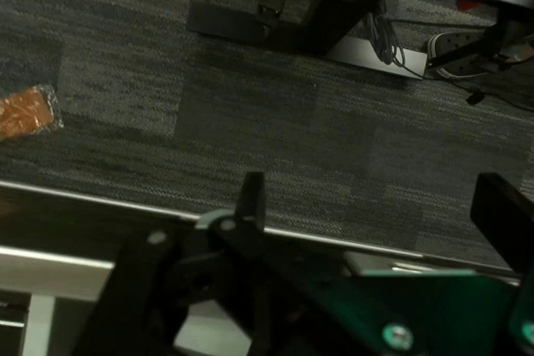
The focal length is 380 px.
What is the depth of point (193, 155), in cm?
116.6
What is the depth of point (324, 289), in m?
0.08
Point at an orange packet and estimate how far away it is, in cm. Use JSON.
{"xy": [20, 112], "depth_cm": 111.3}
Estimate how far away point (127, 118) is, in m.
1.14
